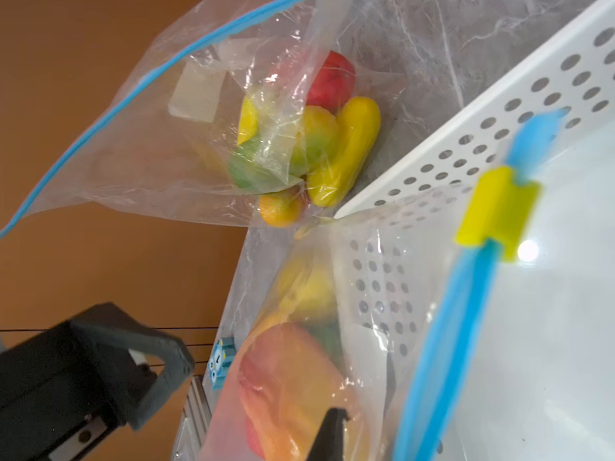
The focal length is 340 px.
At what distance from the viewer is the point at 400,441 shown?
76mm

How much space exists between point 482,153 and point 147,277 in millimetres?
588

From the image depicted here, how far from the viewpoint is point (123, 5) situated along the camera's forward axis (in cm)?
50.0

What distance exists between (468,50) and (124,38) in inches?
18.09

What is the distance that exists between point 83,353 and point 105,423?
0.129ft

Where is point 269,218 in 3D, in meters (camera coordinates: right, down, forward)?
(-0.037, -0.012, 0.374)

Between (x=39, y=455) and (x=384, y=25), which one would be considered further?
(x=384, y=25)

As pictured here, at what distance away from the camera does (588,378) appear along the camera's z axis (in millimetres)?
166

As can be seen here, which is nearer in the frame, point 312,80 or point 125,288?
point 312,80

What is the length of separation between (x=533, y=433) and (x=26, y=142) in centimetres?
62.9

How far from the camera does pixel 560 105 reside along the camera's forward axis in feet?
0.54

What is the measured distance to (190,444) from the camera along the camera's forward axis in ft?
2.23

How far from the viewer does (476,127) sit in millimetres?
178

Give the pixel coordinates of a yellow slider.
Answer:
(498, 213)

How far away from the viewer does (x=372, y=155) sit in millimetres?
363

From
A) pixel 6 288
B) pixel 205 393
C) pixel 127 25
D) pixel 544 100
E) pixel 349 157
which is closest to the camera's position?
pixel 544 100

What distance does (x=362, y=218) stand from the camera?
0.844 feet

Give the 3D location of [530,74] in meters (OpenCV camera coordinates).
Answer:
(0.110, -0.072, 0.150)

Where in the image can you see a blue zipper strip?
(436, 356)
